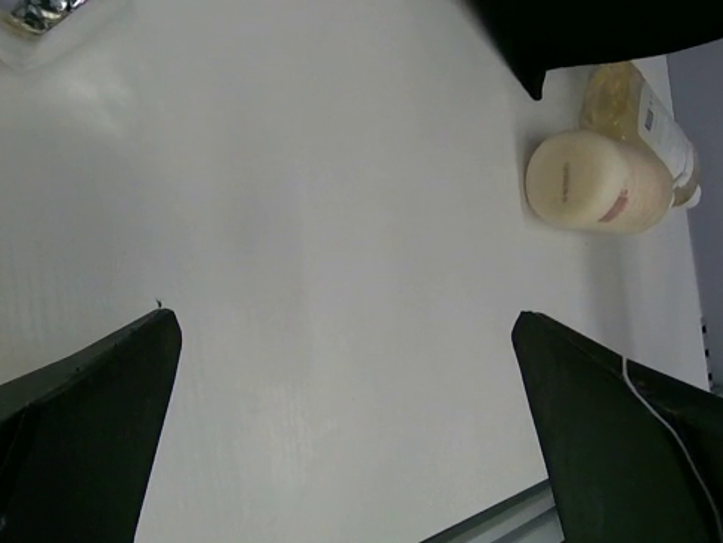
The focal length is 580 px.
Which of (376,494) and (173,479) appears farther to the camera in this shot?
(376,494)

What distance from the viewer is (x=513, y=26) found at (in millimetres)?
449

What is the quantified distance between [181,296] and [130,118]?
9.0cm

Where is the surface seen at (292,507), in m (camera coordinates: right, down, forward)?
(-0.037, 0.129, 0.319)

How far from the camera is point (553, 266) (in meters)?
0.500

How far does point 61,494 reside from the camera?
9.3 cm

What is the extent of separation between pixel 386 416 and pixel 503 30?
0.311 m

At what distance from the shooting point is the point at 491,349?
43.7cm

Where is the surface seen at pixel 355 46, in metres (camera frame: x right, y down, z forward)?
(-0.004, -0.148, 0.378)

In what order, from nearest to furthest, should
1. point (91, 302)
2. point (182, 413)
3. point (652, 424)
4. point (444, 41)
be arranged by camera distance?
1. point (652, 424)
2. point (91, 302)
3. point (182, 413)
4. point (444, 41)

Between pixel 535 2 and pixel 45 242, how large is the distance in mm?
371

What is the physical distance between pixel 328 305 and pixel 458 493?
16.7 cm

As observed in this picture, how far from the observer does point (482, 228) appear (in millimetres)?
444

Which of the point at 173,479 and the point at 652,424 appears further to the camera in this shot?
the point at 173,479

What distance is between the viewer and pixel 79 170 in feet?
0.862

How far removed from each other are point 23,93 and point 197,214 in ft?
0.308

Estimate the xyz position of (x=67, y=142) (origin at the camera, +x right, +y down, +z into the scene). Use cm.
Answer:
(-13.4, -5.9, 26.1)

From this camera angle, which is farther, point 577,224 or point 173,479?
point 577,224

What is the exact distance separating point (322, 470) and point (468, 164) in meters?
0.245

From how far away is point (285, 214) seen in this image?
0.332m

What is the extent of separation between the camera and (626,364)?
0.350 feet

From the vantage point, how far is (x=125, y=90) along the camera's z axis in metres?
0.279

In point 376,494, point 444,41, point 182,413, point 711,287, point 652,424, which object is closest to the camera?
point 652,424
